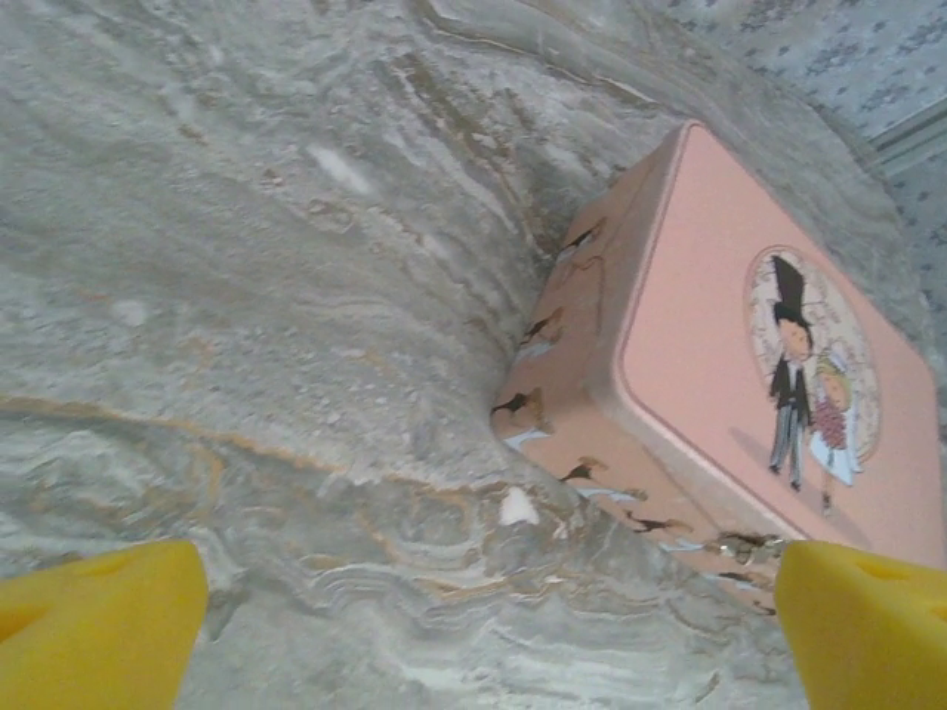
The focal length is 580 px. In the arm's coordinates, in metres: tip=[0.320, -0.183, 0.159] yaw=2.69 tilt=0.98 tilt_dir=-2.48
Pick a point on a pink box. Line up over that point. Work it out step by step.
Pink box: pixel (710, 385)
Spot straight below the gripper: (266, 585)
Gap right in the picture ≈ 0.146 m
Gap up in the picture ≈ 0.077 m
Picture right, in the arm's axes = (cos(yaw), sin(yaw)) = (cos(2.69), sin(2.69)) = (-0.900, 0.436)
Picture up, in the arm's axes = (-sin(yaw), cos(yaw)) = (-0.436, -0.900)
Move = gap right × picture right + gap up × picture up = 0.146 × (-0.900, 0.436) + 0.077 × (-0.436, -0.900) = (-0.165, -0.006) m
New position = tip + move = (0.320, -0.183) + (-0.165, -0.006) = (0.155, -0.189) m
Distance to move = √((-0.165)² + (-0.006)²) = 0.165 m
Already lined up (within 0.02 m)? 0.165 ≥ 0.02, so no
